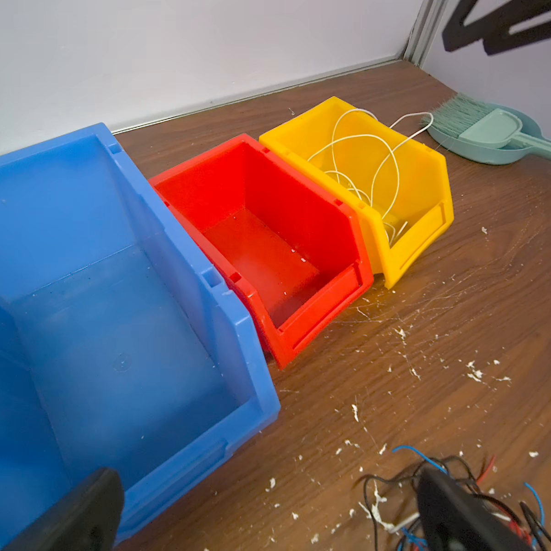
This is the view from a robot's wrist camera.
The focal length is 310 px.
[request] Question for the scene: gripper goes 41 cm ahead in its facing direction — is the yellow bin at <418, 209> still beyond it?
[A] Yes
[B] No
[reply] [B] No
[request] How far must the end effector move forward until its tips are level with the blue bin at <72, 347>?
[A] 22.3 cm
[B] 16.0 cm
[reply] [B] 16.0 cm
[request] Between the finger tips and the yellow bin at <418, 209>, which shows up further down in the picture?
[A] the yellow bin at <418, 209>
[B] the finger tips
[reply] [B] the finger tips
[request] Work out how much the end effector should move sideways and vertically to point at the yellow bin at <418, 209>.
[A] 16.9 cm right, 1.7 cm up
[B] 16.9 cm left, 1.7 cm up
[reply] [A] 16.9 cm right, 1.7 cm up
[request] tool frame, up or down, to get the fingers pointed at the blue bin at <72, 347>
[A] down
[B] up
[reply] [A] down
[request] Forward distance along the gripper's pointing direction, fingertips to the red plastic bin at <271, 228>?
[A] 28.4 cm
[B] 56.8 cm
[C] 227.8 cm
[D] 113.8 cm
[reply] [A] 28.4 cm
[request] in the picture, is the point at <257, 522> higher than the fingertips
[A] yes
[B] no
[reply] [B] no
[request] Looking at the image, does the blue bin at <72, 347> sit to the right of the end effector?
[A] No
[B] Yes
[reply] [A] No
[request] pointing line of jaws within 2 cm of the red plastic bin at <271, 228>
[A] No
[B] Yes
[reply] [B] Yes
